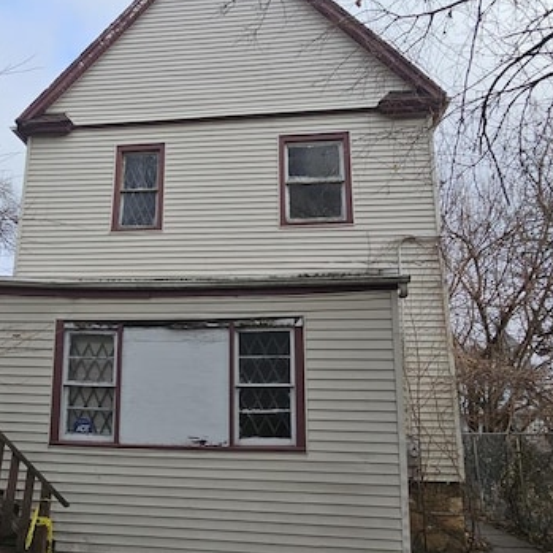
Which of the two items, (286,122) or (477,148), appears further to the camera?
(286,122)

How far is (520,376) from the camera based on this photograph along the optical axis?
17.0 metres

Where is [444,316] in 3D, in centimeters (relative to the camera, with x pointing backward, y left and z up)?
(-926, -245, -59)

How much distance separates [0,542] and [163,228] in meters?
5.46

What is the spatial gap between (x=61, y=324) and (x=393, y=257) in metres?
5.07

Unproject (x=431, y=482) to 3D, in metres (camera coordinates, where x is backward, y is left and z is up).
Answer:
(-8.83, -2.17, -2.93)

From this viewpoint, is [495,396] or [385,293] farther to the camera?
[495,396]

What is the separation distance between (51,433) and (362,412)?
3.92 m

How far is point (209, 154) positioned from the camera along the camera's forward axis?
33.7 ft

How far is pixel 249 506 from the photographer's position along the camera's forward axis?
712cm

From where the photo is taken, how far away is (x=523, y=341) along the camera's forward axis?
18.5 meters

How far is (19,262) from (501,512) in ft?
37.0

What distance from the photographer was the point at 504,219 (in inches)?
726

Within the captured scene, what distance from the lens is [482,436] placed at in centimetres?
1404

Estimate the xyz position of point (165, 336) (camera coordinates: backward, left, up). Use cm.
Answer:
(-768, 146, -78)

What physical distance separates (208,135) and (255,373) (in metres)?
4.67

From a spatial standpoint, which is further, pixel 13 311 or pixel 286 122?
pixel 286 122

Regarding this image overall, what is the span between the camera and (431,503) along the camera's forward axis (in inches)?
348

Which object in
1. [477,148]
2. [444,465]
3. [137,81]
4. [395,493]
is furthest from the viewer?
[137,81]

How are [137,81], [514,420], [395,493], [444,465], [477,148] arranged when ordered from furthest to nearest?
[514,420]
[137,81]
[444,465]
[395,493]
[477,148]

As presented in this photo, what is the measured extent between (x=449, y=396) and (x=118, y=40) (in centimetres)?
845

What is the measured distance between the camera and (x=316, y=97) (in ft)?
33.9

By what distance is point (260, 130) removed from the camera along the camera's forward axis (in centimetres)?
1028
